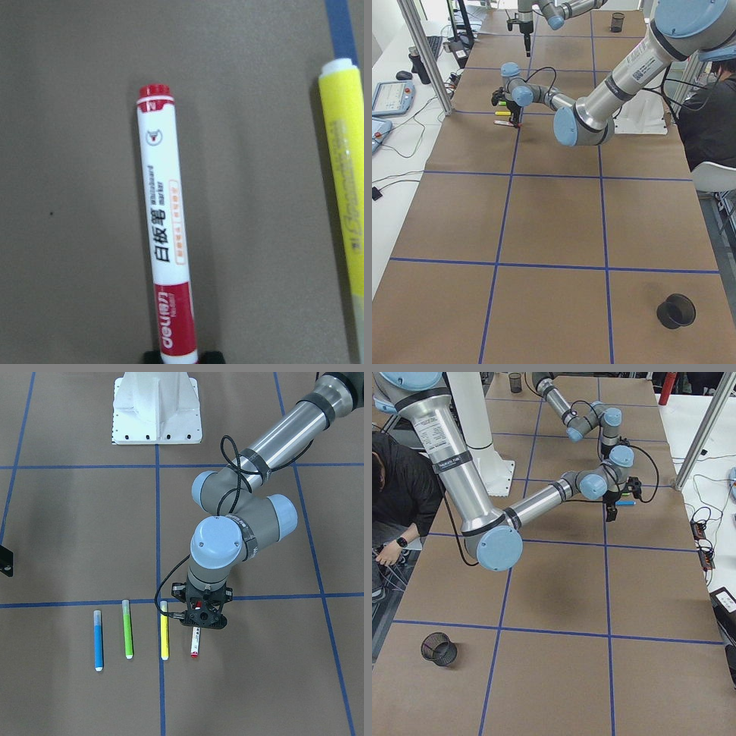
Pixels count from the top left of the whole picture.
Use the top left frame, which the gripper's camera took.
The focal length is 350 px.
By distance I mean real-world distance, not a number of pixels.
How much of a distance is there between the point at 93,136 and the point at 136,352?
0.094 metres

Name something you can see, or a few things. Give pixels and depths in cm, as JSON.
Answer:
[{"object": "yellow pen", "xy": [358, 228], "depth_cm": 14.6}, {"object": "red marker", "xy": [165, 242], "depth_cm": 13.5}]

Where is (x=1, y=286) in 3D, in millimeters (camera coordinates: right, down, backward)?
(-77, 44, -145)

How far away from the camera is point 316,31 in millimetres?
159

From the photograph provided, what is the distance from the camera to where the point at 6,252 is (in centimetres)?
14.5

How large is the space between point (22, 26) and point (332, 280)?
0.569ft

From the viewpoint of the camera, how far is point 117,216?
0.150 metres

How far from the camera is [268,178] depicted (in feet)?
0.509

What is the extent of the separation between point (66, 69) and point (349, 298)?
0.516ft

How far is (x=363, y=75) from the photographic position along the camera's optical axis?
160mm

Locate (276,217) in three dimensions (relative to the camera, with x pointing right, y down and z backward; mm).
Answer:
(41, 15, -155)

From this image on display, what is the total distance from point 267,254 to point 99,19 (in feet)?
0.410

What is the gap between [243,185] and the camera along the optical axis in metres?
0.154

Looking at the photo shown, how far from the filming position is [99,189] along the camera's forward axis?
149mm

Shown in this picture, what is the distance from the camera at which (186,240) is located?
15.2cm
